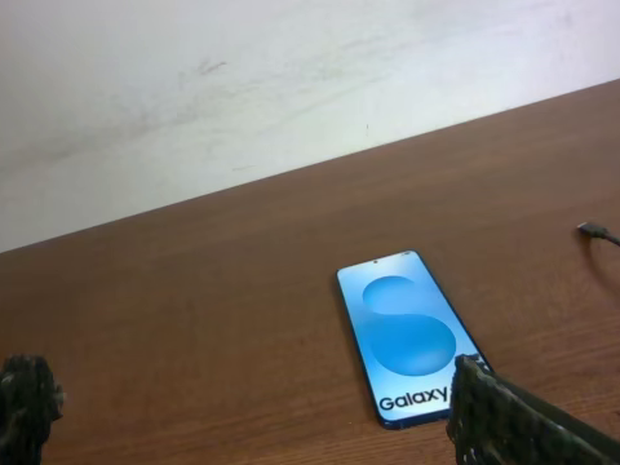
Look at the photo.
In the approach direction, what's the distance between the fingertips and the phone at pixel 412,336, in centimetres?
16.5 cm

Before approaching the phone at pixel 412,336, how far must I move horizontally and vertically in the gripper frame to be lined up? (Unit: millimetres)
Right by 108 mm and down by 125 mm

